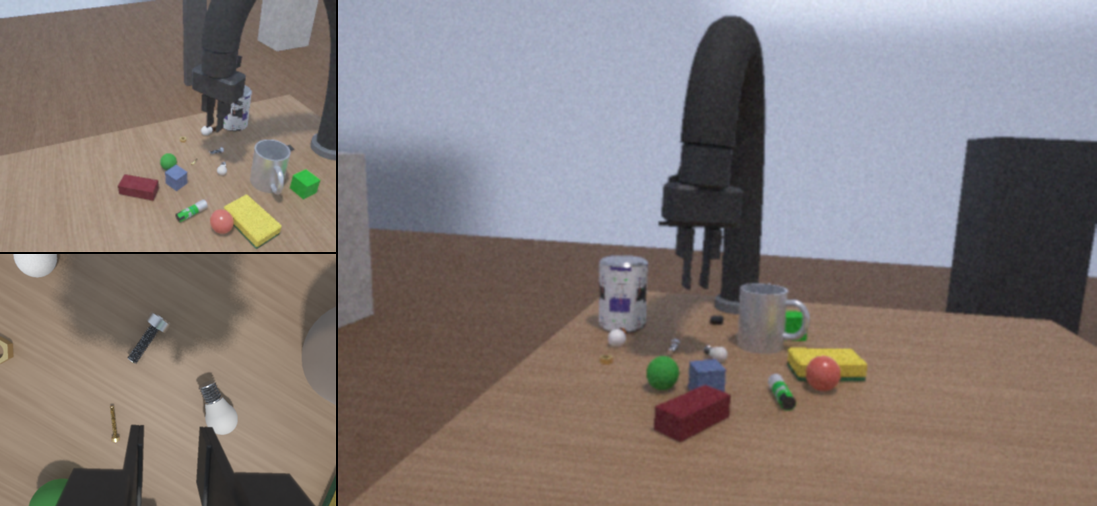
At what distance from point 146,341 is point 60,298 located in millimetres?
64

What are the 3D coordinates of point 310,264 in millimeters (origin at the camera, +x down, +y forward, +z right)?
(-74, 214, 91)

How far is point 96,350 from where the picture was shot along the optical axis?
0.223 meters

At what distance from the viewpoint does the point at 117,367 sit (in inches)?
8.86

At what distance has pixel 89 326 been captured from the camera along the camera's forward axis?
21.9 cm

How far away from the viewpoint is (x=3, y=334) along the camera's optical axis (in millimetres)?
220

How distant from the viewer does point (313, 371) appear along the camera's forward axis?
21.0 cm

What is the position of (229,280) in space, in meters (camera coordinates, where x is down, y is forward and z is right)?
(-0.064, 0.215, 0.039)

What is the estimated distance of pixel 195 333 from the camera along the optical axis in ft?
0.726

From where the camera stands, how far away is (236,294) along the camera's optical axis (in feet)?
0.710

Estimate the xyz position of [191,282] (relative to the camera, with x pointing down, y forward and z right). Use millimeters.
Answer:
(-63, 215, 15)

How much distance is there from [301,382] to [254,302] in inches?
2.47

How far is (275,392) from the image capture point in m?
0.230

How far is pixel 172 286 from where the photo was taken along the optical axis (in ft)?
0.705
